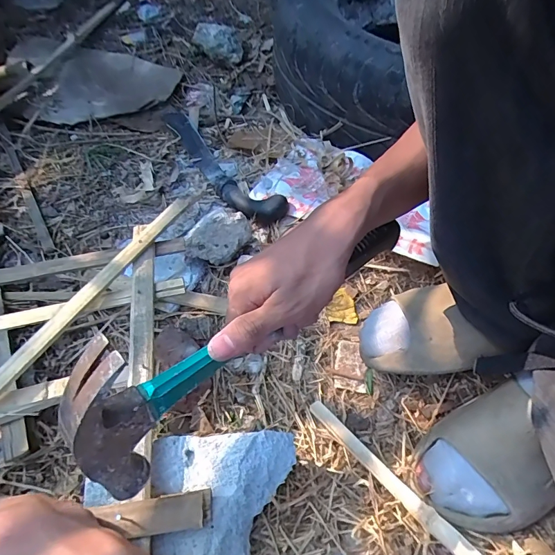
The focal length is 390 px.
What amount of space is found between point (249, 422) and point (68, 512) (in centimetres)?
20.2

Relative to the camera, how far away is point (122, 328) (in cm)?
48.0

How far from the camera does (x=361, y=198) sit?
0.985ft

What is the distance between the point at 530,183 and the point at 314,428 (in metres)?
0.323

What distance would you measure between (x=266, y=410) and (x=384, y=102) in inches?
19.27

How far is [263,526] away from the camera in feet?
1.212

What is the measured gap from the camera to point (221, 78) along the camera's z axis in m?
0.870

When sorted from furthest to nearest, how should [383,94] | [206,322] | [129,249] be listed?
1. [383,94]
2. [206,322]
3. [129,249]

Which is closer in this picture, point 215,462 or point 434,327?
point 215,462

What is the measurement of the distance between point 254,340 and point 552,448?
0.248m

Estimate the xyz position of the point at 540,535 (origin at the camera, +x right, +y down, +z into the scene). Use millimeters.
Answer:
(246, 241, 361)

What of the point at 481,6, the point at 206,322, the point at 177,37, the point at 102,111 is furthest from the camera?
the point at 177,37

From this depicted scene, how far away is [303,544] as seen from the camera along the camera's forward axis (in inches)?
13.84

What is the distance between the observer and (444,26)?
0.550 ft

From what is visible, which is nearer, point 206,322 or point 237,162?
point 206,322

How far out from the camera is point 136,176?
2.177ft

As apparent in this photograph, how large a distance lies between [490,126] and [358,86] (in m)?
0.467

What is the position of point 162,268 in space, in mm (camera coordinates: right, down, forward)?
(-162, -12, 543)

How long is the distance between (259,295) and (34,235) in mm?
451

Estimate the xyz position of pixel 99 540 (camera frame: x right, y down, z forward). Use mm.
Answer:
(-106, 157, 231)

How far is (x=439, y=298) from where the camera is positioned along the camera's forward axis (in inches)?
17.98

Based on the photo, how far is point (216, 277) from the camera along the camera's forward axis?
554mm

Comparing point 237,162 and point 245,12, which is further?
point 245,12
